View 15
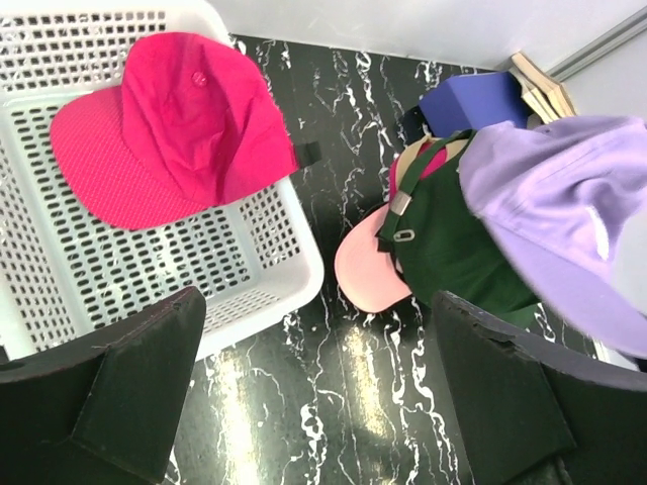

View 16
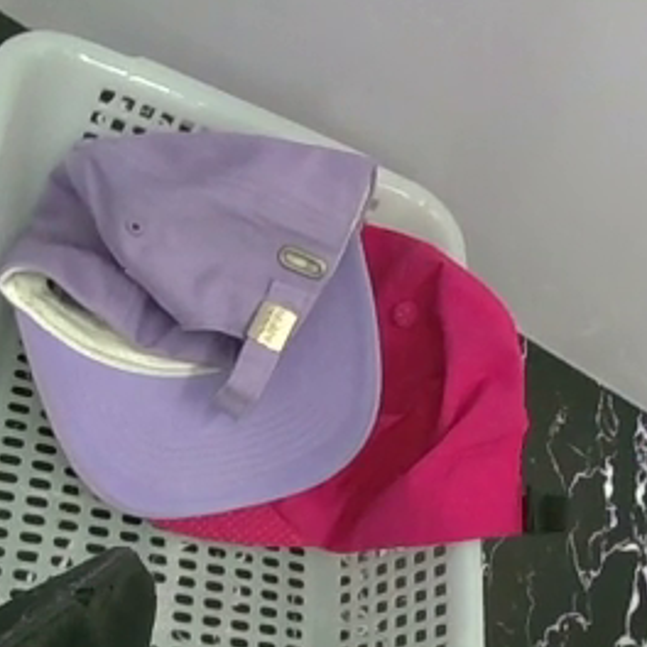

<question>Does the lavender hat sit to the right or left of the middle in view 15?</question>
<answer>right</answer>
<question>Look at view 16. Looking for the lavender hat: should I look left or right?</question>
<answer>left</answer>
